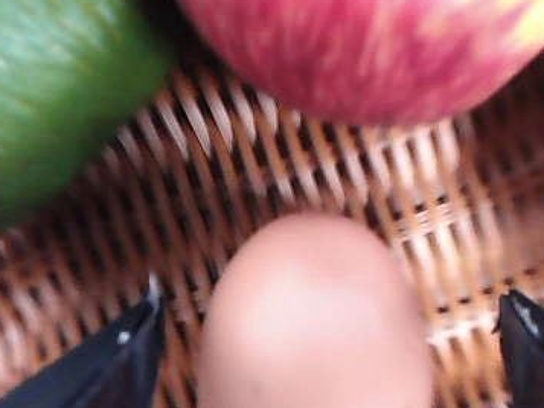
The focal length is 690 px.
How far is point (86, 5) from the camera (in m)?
0.108
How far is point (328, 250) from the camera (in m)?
0.120
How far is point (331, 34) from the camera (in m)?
0.088
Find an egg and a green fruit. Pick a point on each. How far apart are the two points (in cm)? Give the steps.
Egg: at (314, 361), depth ≈ 11.3 cm
Green fruit: at (0, 43), depth ≈ 10.4 cm
Gap across the image ≈ 6.9 cm
Depth gap = 11.3 − 10.4 = 0.9 cm
Straight-line distance = √(gap across the image² + depth gap²) = √(6.9² + 0.9²) = 7.0 cm
